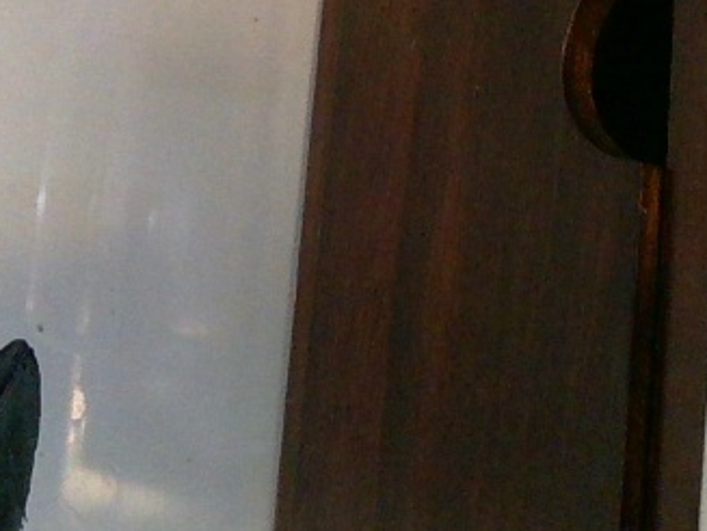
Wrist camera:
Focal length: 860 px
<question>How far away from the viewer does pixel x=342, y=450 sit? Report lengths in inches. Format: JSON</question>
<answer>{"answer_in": 8.3}</answer>
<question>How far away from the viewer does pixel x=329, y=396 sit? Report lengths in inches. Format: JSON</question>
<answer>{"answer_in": 8.6}</answer>
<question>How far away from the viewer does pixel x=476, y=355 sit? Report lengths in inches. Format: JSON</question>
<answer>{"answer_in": 6.6}</answer>
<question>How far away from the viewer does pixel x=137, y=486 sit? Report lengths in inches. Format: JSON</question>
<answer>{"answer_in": 8.6}</answer>
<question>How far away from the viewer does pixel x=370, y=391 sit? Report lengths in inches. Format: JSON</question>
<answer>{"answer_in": 7.9}</answer>
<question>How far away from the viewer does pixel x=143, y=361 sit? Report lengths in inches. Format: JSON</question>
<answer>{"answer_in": 8.5}</answer>
